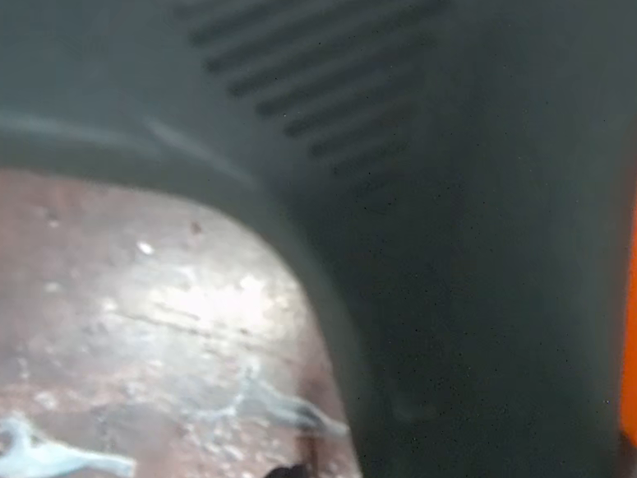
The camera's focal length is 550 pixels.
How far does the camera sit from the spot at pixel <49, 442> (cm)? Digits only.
12.0
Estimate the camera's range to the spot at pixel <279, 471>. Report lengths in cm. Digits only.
10.0
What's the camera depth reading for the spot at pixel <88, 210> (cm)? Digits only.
9.8
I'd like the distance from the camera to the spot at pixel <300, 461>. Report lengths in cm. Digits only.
11.2
